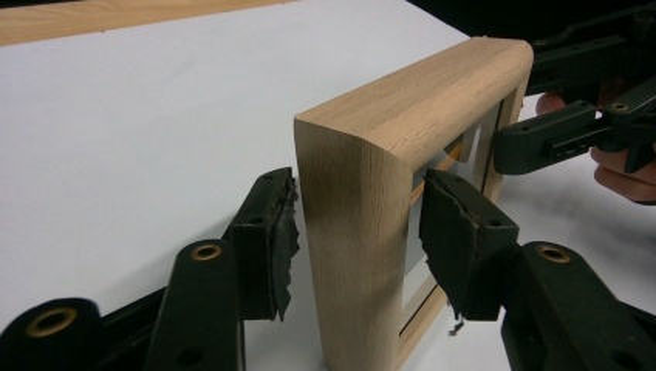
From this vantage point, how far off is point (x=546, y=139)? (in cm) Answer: 13.9
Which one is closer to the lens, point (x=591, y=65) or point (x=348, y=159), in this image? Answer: point (x=348, y=159)
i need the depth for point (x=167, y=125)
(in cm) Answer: 22.5
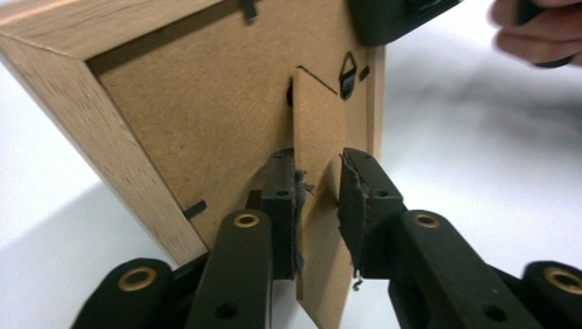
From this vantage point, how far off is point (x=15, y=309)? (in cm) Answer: 12.4
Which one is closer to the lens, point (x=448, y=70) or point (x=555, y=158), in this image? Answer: point (x=555, y=158)
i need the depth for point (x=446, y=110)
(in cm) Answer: 22.0
